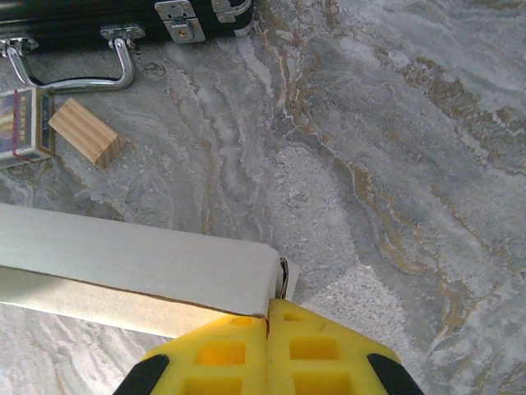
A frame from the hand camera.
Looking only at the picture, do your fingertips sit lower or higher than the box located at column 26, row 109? lower
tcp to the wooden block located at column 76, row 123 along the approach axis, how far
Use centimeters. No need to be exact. 19
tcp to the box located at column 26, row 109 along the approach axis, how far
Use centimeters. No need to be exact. 20
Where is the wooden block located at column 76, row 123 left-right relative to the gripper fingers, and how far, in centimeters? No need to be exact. left: 15
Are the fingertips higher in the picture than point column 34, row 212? no
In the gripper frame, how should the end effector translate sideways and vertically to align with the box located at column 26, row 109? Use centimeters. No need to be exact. left: 20 and up: 3
